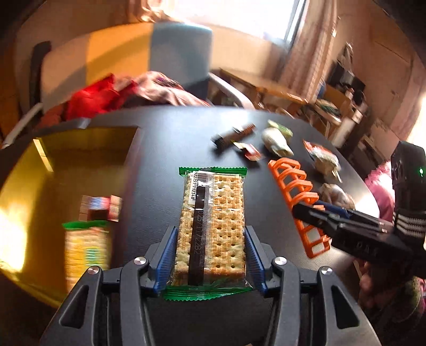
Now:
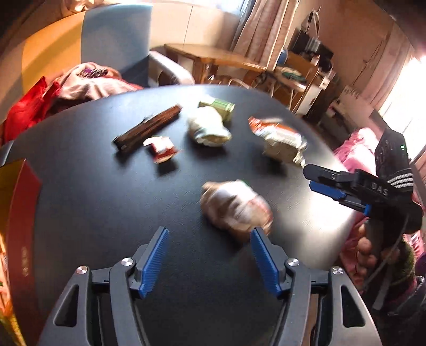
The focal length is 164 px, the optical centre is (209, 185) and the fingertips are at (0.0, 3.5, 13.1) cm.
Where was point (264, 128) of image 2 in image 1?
[313, 148]
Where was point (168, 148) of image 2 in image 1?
[256, 152]
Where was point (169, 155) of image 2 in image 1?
[258, 157]
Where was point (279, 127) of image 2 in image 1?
[324, 150]
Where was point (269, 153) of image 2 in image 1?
[318, 167]
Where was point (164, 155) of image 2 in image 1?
[253, 155]
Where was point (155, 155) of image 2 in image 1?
[247, 155]
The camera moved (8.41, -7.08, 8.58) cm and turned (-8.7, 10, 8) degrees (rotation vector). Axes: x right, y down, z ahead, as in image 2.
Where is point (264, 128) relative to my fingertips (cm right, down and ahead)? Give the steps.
In image 1: (313, 148)
Lens distortion: too large to triangulate
Depth ~ 26.9 cm
Right of the camera ~ 9.9 cm
Down from the camera ~ -10.3 cm
From the fingertips = (right, down, depth) - fingertips = (9.9, -10.3, 26.9) - (0.0, 3.5, 13.1) = (9.9, -13.8, 13.8) cm
Would the fingertips close on that exact spot? no
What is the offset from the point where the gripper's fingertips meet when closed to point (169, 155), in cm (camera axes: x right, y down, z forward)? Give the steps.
In image 1: (258, 157)
Lens distortion: small
Without the rotation = (258, 157) rotated by (8.7, -10, -8) degrees = (223, 127)
Parallax in x = 223 - 169 = 54 px
Pixels from centre = 223 - 209 = 14 px
Depth = (focal length * move right - pixels from centre * move ahead) / parallax = (164 * 8.41 - 14 * 8.58) / 54 = (1379.24 - 120.12) / 54 = 1259.12 / 54 = 23.3 cm
Right of the camera ~ -5.8 cm
Down from the camera ~ -4.4 cm
From the fingertips = (right, down, depth) - fingertips = (-5.8, -4.4, 23.3) - (0.0, 3.5, 13.1) = (-5.8, -7.9, 10.2) cm
Would the fingertips close on that exact spot? no
